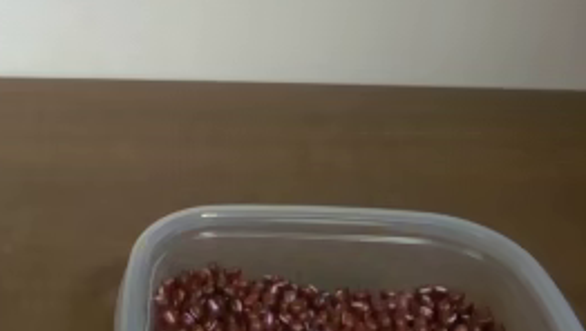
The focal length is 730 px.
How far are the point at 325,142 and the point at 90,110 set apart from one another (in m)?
0.183

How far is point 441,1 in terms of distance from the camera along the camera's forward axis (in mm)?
619

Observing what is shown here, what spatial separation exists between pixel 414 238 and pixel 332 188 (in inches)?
6.56

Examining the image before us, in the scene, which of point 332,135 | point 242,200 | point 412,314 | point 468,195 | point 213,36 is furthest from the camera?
point 213,36

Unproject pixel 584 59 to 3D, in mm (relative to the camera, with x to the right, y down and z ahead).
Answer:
(234, -88, 660)

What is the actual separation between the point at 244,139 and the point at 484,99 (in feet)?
0.707

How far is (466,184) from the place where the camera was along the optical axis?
51.4 centimetres

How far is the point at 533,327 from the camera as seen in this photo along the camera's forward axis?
11.49 inches

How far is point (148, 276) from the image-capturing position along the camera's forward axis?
275 millimetres

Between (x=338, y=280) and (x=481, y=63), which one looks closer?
(x=338, y=280)

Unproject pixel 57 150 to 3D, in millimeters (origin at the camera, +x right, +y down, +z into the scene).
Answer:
(-167, -11, 498)

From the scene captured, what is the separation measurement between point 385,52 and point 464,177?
15.8cm

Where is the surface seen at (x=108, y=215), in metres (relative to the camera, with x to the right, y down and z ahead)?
(-0.113, 0.031, 0.435)

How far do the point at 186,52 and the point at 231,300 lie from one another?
0.352 metres

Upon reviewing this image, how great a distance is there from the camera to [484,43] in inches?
25.29

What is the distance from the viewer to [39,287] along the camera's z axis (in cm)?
36.8

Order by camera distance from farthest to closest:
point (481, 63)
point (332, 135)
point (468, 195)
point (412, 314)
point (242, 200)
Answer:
point (481, 63) > point (332, 135) > point (468, 195) > point (242, 200) > point (412, 314)

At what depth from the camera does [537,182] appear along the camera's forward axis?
1.730 feet

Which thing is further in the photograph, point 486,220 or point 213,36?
point 213,36

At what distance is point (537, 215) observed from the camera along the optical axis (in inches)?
19.26

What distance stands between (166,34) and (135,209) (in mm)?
210

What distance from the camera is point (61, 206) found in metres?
0.436
